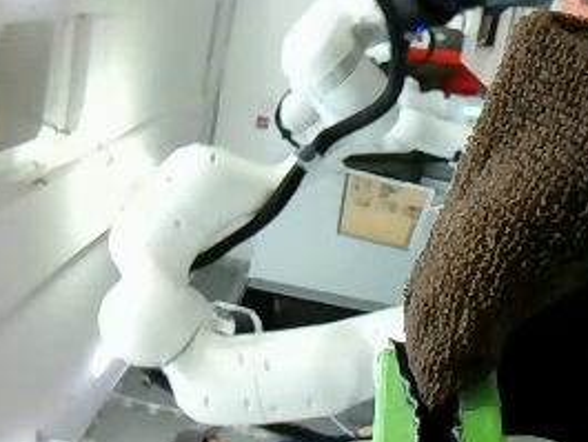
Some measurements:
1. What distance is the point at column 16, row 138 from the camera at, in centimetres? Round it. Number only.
318
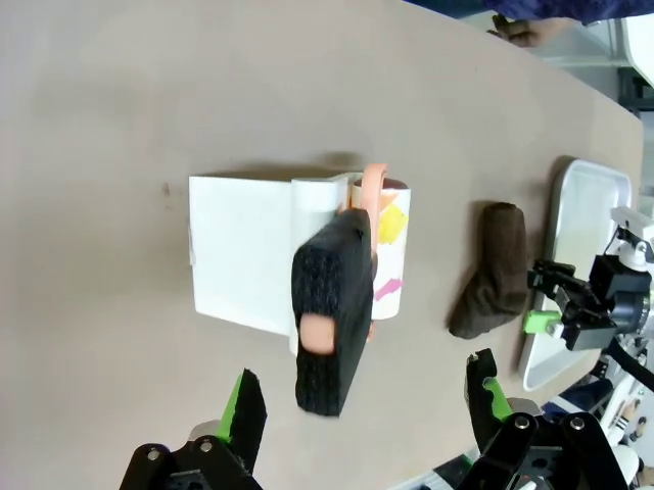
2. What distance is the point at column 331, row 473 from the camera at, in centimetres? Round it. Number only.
42
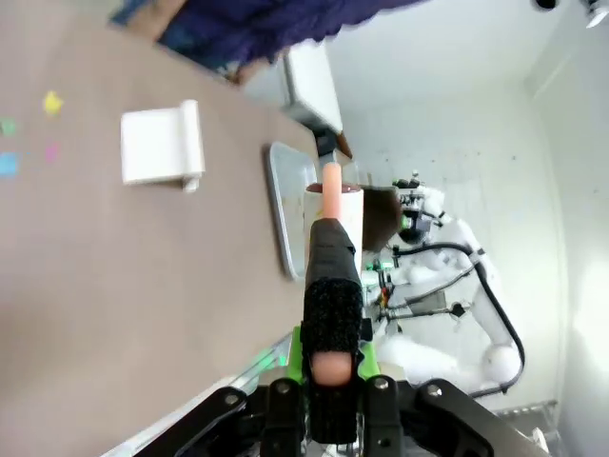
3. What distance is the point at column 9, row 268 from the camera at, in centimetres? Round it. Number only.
27
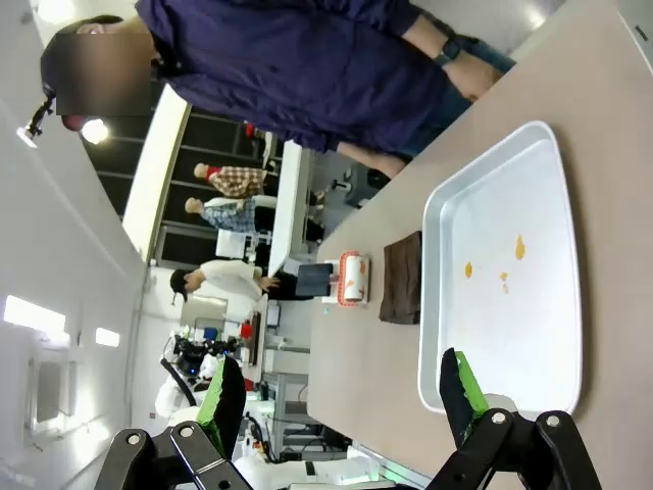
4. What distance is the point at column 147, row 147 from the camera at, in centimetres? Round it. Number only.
578
